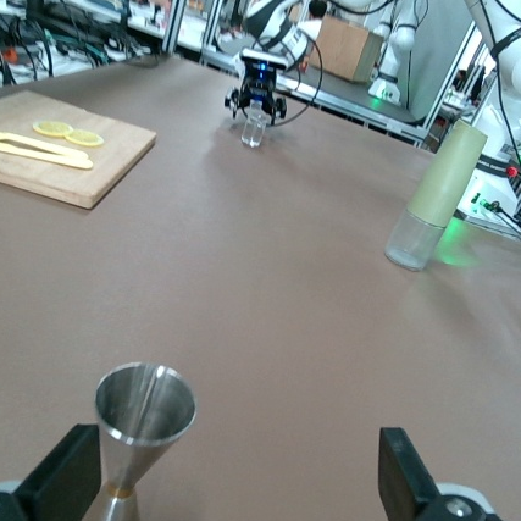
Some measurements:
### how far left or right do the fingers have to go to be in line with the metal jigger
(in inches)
Left by 2 inches

